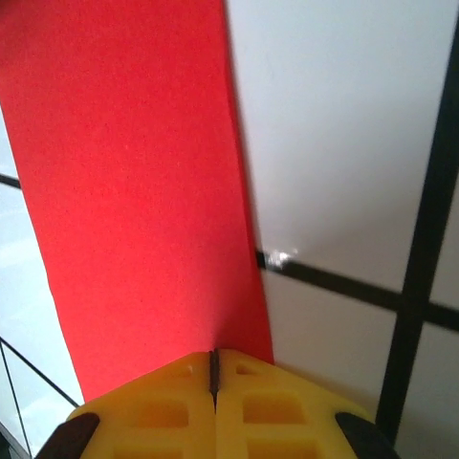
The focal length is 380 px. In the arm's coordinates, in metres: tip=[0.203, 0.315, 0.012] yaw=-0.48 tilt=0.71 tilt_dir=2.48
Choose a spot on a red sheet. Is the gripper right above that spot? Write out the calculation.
Red sheet: at (115, 91)
Where the gripper would land: (223, 366)
Error right in the image ≈ -0.030 m
Error up in the image ≈ 0.066 m
Image right, in the arm's axes = (cos(yaw), sin(yaw)) = (cos(-0.48), sin(-0.48)) = (0.887, -0.462)
Image up, in the arm's axes = (-sin(yaw), cos(yaw)) = (0.462, 0.887)
Move = error right · image right + error up · image up = -0.030 · (0.887, -0.462) + 0.066 · (0.462, 0.887) = (0.004, 0.072) m
Goal = tip + move = (0.203, 0.315) + (0.004, 0.072) = (0.207, 0.387) m
Length of the move = √(0.004² + 0.072²) = 0.072 m
Lined up (within 0.02 m)? 0.072 ≥ 0.02, so no
